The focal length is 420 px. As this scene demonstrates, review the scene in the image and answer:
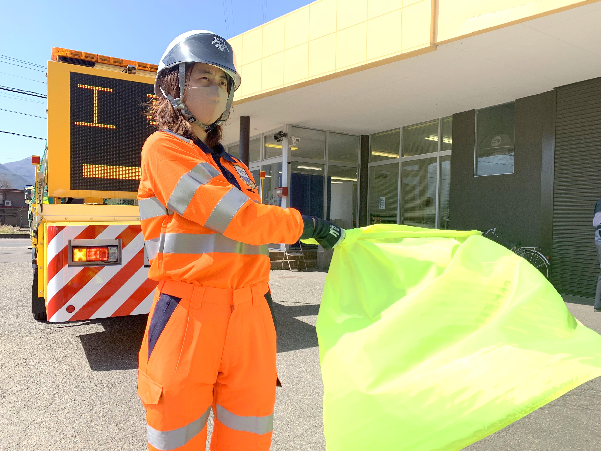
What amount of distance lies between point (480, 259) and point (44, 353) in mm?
4491

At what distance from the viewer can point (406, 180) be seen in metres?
14.0

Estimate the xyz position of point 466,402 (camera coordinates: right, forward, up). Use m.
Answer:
(0.61, 1.53, -0.65)

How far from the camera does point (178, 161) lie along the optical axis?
4.76 ft

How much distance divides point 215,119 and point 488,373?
1.51 m

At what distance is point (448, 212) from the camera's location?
12.4 meters

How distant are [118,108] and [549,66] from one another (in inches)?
315

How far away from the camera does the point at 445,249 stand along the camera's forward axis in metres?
2.16

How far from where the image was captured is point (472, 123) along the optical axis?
11.5 metres

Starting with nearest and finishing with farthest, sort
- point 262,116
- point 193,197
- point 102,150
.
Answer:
1. point 193,197
2. point 102,150
3. point 262,116

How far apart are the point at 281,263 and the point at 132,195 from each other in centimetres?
845

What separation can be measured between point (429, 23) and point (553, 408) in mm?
6723

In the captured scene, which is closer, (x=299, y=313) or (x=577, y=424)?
(x=577, y=424)

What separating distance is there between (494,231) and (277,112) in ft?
23.0

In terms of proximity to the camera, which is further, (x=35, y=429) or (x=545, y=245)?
(x=545, y=245)

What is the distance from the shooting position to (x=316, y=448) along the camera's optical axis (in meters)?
2.67

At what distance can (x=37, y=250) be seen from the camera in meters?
4.98

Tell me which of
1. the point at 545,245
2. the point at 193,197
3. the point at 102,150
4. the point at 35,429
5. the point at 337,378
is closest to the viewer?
the point at 193,197

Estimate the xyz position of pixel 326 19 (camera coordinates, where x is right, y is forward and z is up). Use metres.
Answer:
(0.59, 9.65, 4.78)

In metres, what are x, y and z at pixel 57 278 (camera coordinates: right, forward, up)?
(-2.14, 3.68, -0.47)

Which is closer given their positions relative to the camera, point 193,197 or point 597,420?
point 193,197

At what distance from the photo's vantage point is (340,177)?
50.3ft

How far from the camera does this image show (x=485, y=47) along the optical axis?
759cm
